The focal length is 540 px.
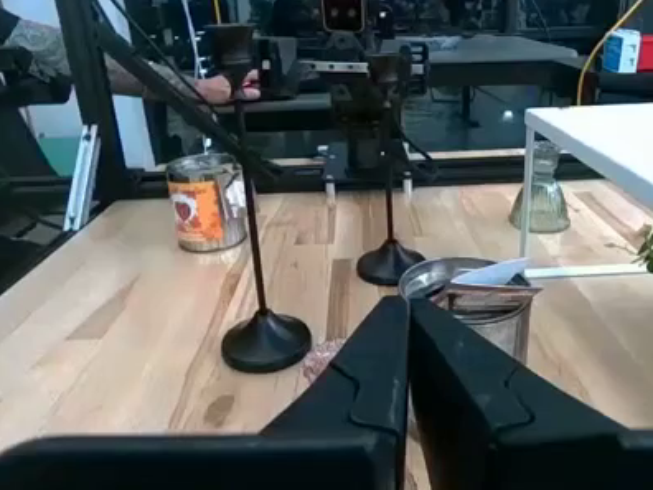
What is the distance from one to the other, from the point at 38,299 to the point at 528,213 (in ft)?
1.508

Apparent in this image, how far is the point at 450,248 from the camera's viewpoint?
564 mm

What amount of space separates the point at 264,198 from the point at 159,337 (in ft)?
1.117

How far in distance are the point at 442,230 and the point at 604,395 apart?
29.7 cm

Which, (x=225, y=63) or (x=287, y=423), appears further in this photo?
(x=225, y=63)

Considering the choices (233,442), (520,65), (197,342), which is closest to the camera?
(233,442)

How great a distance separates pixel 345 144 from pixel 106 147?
0.340 m

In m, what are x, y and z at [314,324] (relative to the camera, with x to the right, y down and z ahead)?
(-0.009, 0.066, 0.452)

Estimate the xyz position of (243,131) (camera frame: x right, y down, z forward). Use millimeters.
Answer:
(-56, -77, 364)

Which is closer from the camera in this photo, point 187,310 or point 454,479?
point 454,479

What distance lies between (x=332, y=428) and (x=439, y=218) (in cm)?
60.4

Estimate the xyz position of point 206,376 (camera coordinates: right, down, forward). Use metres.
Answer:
(-0.085, 0.095, 0.397)

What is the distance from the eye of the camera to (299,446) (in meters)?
0.035

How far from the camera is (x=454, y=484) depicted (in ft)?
0.240

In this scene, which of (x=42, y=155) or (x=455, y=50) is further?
(x=455, y=50)

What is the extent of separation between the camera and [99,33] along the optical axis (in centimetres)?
66.0

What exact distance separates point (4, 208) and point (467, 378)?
32.10 inches

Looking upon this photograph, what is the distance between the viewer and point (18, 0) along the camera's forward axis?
2855 millimetres

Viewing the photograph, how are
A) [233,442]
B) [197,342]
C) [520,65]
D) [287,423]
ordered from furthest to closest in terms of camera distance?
[520,65]
[197,342]
[287,423]
[233,442]

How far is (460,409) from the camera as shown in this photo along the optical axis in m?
0.069

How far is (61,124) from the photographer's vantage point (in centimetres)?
84.4

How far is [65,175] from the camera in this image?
797mm

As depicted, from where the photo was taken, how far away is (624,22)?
218.2 centimetres
